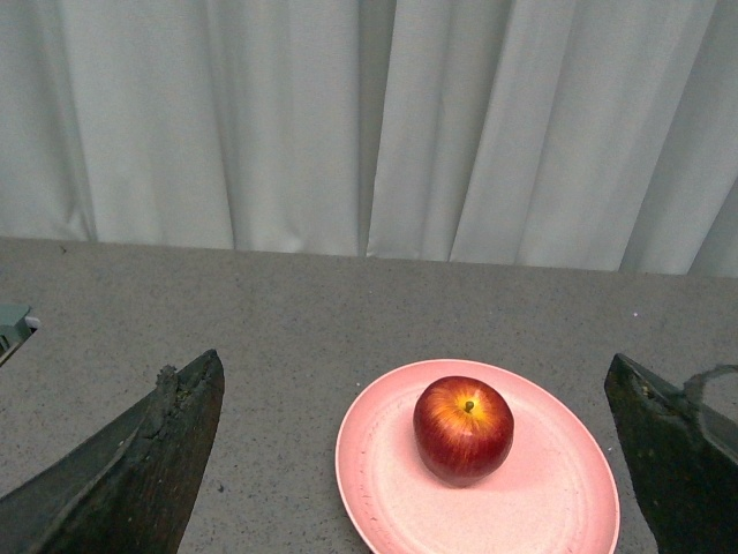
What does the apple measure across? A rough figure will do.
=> 8cm.
